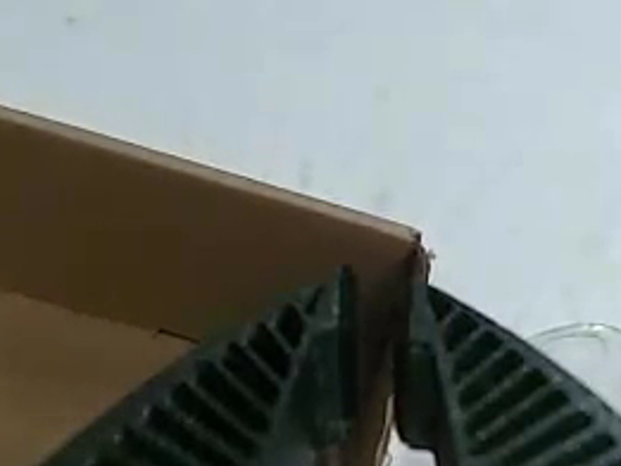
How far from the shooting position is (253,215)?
7.89 inches

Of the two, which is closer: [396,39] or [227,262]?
[227,262]

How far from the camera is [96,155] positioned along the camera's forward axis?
0.202m

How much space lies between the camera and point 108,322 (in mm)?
242

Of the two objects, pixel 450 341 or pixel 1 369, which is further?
pixel 1 369

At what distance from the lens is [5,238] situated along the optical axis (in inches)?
9.17

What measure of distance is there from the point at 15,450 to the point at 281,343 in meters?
0.119

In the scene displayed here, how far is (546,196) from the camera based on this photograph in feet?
0.971

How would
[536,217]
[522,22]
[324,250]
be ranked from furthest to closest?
[522,22], [536,217], [324,250]

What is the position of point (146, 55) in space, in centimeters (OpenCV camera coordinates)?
(-4.7, -5.1, 31.3)

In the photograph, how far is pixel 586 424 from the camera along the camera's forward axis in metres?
0.101

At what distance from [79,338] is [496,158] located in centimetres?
12.8

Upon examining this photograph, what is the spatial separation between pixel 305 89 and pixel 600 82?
0.097 metres

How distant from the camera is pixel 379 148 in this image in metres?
0.300

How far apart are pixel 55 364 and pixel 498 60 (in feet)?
0.560

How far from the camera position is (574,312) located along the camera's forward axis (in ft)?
0.884

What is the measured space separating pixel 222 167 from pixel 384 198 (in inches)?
1.72

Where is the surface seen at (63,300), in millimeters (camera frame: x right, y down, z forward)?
(-53, 14, 243)

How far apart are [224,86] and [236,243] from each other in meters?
0.110

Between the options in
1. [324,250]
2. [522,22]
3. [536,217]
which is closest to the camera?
[324,250]

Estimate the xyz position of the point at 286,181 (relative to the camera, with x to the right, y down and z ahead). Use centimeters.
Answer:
(-0.6, -1.4, 28.6)

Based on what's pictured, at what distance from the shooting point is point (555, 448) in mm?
99

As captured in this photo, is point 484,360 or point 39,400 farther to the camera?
point 39,400
